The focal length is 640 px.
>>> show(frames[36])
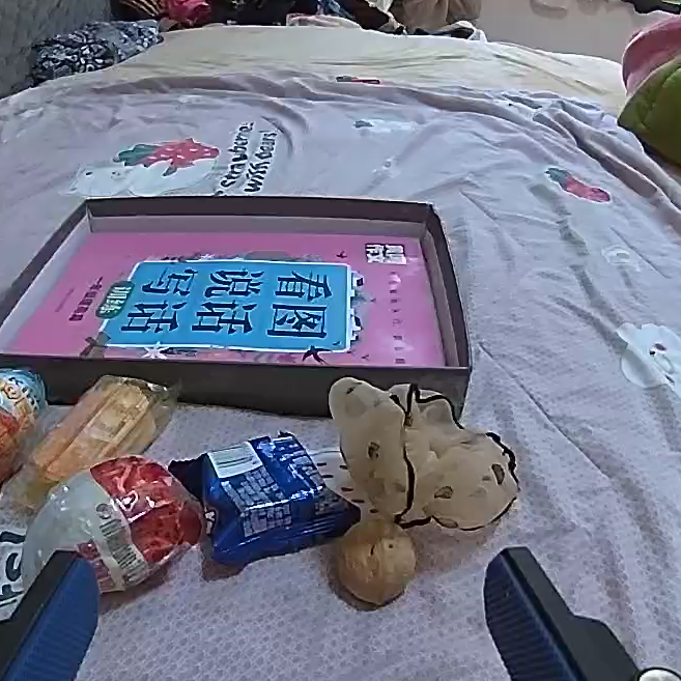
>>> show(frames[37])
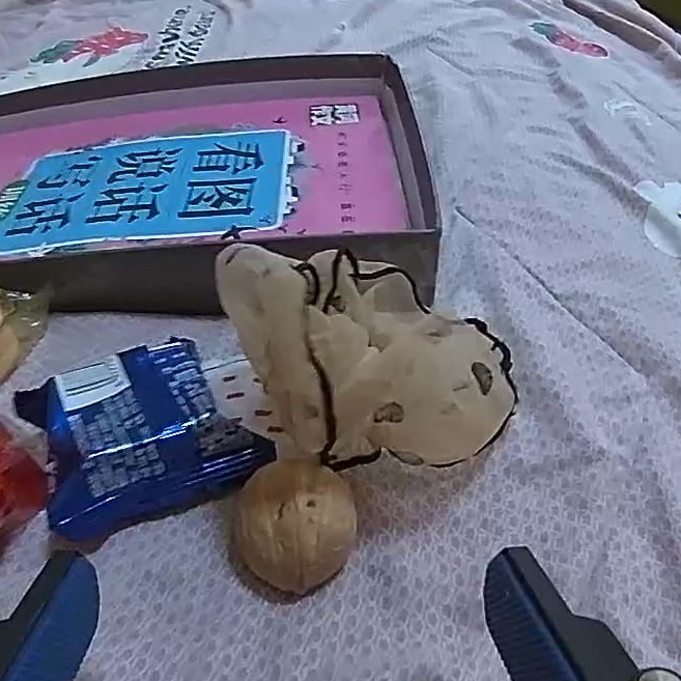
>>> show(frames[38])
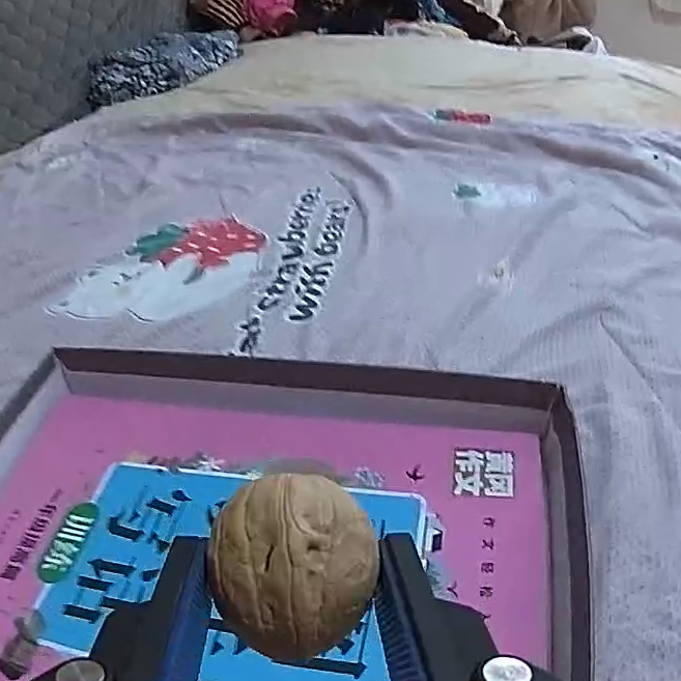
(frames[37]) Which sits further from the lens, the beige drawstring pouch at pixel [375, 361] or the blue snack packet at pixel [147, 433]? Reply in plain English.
The blue snack packet is the farther one.
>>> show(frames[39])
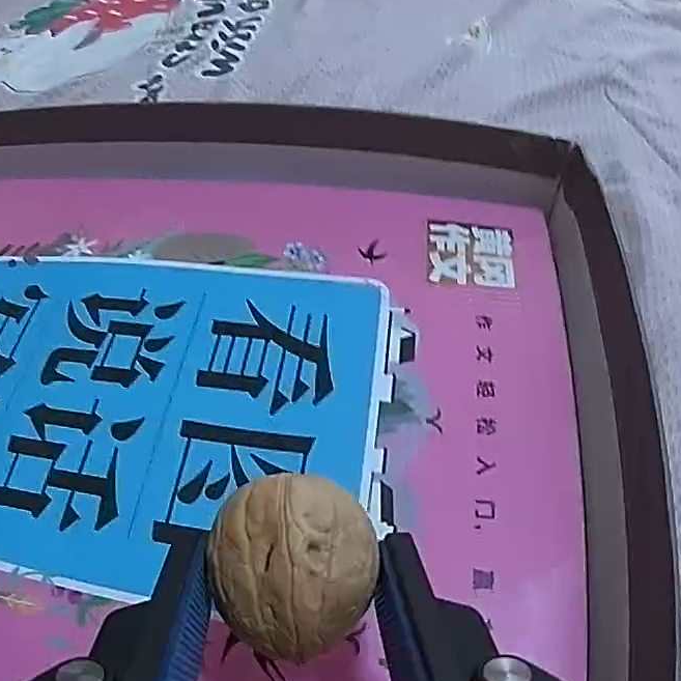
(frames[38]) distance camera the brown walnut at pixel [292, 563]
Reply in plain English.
Approximately 10.7 centimeters.
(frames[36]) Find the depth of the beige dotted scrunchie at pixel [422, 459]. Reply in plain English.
24.2 centimeters.
